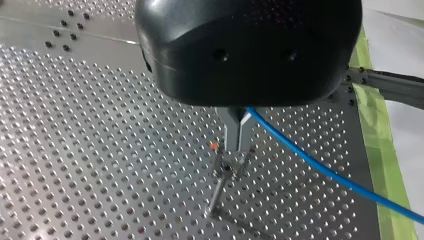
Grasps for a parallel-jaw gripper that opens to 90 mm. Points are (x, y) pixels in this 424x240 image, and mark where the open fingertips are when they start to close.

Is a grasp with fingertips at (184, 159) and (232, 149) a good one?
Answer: No

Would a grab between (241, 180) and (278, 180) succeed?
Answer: No

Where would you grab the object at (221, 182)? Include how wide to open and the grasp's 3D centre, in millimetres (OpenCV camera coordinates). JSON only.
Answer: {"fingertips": [[200, 174], [237, 174]], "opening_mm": 40, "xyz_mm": [4, 48, 324]}

